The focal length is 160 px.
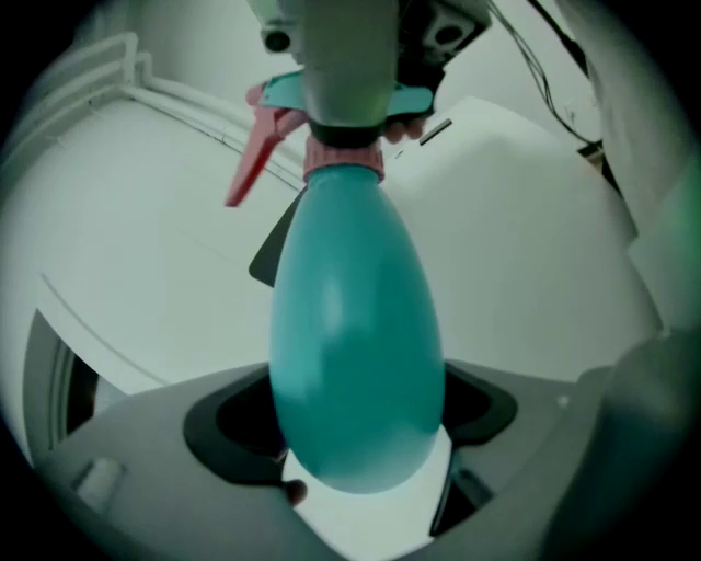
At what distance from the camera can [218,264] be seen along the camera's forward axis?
0.481 meters

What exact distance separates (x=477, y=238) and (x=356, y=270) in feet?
0.822

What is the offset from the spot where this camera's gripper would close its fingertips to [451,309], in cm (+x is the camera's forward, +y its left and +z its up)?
(9.4, -12.6, 1.3)

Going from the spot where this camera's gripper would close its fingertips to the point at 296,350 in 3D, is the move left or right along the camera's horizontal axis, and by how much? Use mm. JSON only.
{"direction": "left", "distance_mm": 30}

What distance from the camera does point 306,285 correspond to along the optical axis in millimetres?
63

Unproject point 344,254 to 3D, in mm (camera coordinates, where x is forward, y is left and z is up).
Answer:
(63, 3, 10)

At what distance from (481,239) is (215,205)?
2.745 feet

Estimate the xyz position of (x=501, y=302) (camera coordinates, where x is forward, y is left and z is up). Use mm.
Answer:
(155, -173, -27)

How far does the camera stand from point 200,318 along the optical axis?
40.6 cm

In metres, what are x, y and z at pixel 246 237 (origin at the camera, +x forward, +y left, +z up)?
(0.569, 0.415, 0.166)

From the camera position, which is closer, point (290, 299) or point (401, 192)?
point (290, 299)

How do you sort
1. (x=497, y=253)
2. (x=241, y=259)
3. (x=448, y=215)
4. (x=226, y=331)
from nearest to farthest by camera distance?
1. (x=497, y=253)
2. (x=448, y=215)
3. (x=226, y=331)
4. (x=241, y=259)

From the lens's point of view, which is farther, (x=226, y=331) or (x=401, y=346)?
(x=226, y=331)

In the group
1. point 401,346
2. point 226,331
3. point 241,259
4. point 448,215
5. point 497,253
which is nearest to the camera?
point 401,346

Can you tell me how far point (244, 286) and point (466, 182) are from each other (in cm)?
70.1

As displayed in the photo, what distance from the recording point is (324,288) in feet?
0.198

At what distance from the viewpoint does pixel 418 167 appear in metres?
0.471

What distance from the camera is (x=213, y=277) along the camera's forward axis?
1.509 feet

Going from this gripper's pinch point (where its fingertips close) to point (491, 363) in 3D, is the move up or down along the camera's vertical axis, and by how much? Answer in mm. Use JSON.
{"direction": "down", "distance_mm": 36}

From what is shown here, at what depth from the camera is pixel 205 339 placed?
397mm

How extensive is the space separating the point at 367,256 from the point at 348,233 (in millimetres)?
13

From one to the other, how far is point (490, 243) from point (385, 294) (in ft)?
0.768

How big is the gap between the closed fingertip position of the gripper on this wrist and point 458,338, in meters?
0.142

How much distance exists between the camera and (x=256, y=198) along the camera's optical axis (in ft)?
2.078

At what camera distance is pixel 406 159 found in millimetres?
589

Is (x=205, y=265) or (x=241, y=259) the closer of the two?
(x=205, y=265)

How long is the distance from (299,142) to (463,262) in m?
1.010
